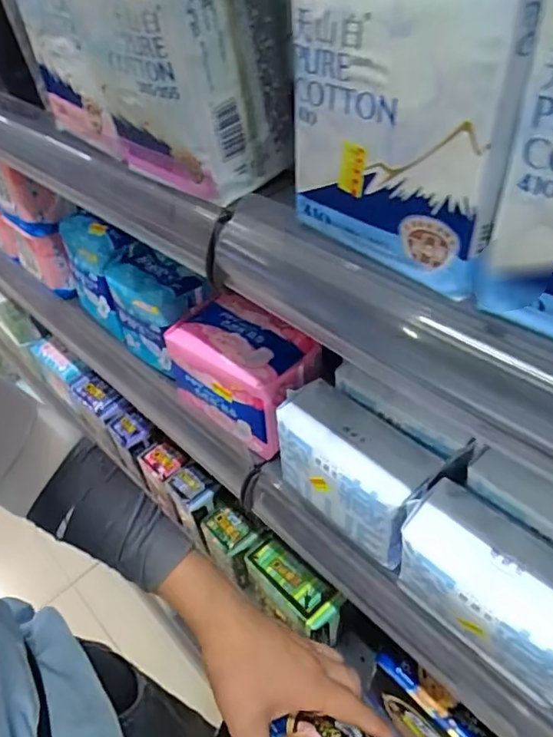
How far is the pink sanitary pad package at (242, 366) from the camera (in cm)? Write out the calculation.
Edges: (169, 327), (285, 397)
Physical span ~ 12.0 cm
Span in pixels = sqrt((285 - 169)**2 + (397 - 327)**2) = 135 px
Focal length ~ 530 px
Distance from the camera = focal length * physical span / span in pixels = 530 * 12.0 / 135 = 47.1 cm
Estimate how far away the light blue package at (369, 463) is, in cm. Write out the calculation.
Edges: (277, 408), (411, 497)
Physical span ~ 11.7 cm
Span in pixels = sqrt((411 - 277)**2 + (497 - 408)**2) = 161 px
Distance from the camera = focal length * physical span / span in pixels = 530 * 11.7 / 161 = 38.5 cm
